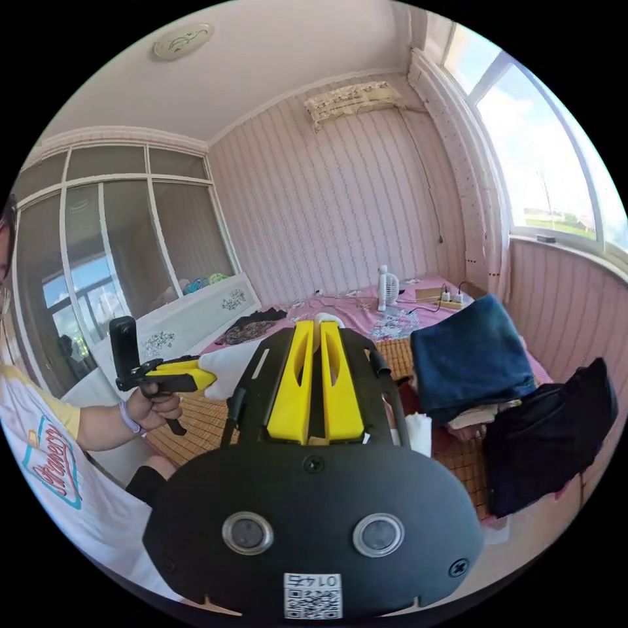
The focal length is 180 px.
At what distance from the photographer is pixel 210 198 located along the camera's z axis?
6.340 ft

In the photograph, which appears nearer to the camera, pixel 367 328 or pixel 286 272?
pixel 367 328

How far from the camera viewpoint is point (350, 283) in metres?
2.091

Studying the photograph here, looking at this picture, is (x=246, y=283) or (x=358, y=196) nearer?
(x=358, y=196)

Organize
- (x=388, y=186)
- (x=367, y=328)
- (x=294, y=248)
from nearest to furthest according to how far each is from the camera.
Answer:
(x=367, y=328) < (x=388, y=186) < (x=294, y=248)

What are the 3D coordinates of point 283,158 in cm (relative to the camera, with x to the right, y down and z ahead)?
(-36.2, -187.9, 160.9)

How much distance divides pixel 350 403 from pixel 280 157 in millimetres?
2508

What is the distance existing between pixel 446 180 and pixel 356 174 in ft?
3.160

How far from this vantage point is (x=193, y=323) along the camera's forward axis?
153.8cm

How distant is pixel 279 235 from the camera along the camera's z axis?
2.035 m

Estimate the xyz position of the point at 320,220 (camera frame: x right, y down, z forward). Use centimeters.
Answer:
(5.8, -111.9, 186.2)

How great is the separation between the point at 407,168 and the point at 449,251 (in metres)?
0.996

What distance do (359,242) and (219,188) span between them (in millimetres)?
2001

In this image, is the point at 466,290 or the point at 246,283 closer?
the point at 466,290

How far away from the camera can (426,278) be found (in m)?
1.693

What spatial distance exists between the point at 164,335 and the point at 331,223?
1970mm

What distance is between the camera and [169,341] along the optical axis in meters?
1.281

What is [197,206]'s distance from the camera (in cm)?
178.1

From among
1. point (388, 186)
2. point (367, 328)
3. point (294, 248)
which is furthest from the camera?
point (294, 248)

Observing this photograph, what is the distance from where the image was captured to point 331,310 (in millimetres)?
1622

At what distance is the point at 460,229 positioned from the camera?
146.0 cm

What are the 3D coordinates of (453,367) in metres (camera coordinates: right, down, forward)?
(0.332, 0.109, 0.363)

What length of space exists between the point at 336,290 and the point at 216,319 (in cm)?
140.1
